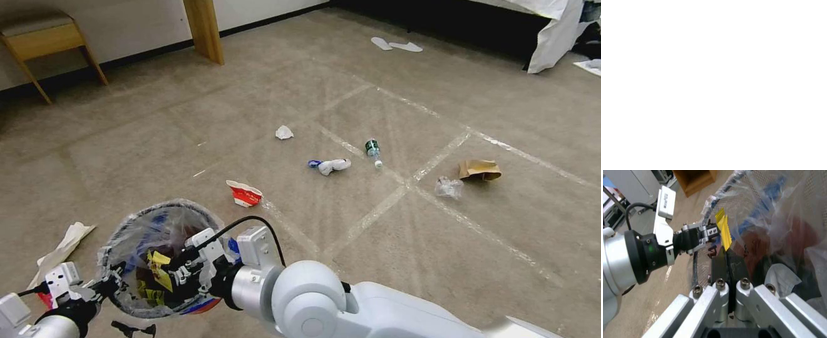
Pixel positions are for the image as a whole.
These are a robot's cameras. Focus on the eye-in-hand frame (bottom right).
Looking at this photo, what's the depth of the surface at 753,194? 23.4 cm
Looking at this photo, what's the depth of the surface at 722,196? 23.5 cm
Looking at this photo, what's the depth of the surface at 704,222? 23.9 cm
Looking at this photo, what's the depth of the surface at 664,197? 21.5 cm
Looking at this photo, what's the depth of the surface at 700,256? 23.6 cm
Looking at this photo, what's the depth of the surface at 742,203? 24.7 cm
